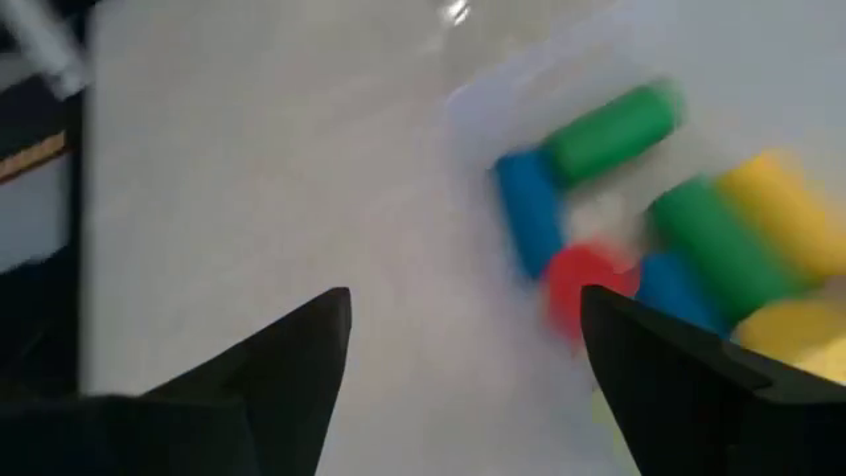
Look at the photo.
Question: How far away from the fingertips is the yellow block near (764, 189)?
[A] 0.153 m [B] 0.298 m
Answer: [A] 0.153 m

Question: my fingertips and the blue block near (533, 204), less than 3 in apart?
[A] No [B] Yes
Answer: [A] No

